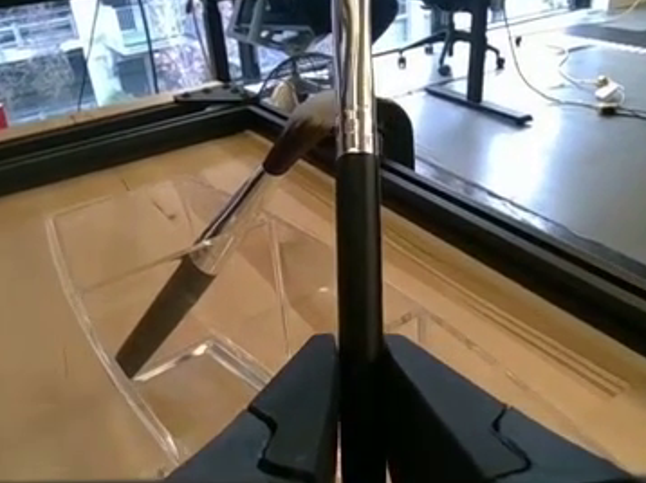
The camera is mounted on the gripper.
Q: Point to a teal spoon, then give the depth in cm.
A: No teal spoon in view, so I can't say.
Q: Locate a dark slim brush and estimate the distance from the camera (cm).
A: 352,132, 10.1 cm
